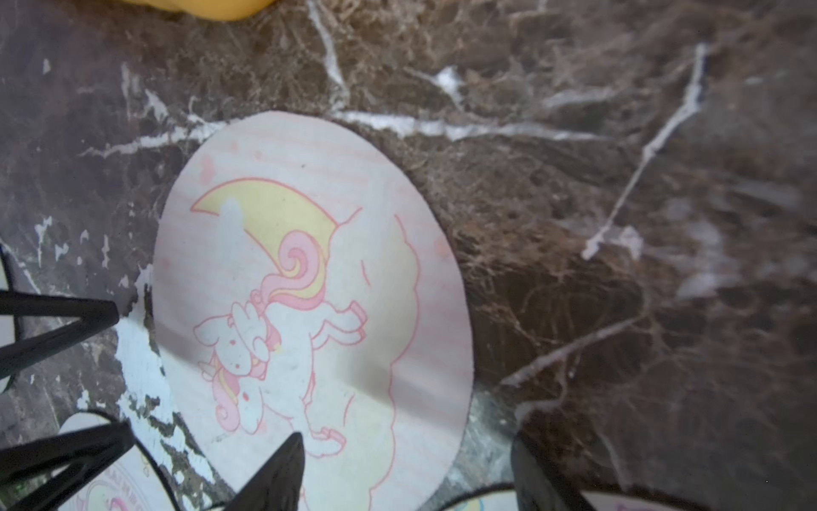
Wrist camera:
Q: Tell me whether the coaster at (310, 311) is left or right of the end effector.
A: The coaster at (310, 311)? left.
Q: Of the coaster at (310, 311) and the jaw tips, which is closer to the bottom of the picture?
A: The jaw tips are nearer the bottom of the picture than the coaster at (310, 311).
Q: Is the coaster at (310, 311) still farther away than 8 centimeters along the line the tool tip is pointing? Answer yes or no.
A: No
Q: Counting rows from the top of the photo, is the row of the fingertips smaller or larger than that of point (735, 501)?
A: The row number is smaller for the fingertips.
